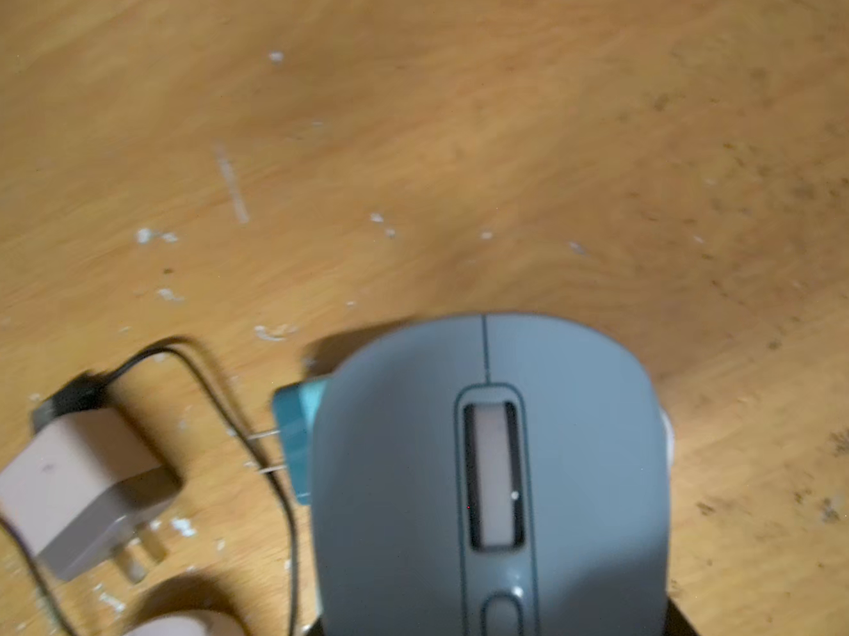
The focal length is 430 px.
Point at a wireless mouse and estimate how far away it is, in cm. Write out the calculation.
Location: (538, 582)
Edge pixels: (312, 526), (668, 528)
Span in pixels = sqrt((668 - 312)^2 + (528 - 526)^2) = 356 px
True span ≈ 5.4 cm
Depth = focal length * true span / span in pixels = 430 * 5.4 / 356 = 6.5 cm
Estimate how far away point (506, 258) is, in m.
0.169
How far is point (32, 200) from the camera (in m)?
0.178
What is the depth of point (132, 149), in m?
0.175
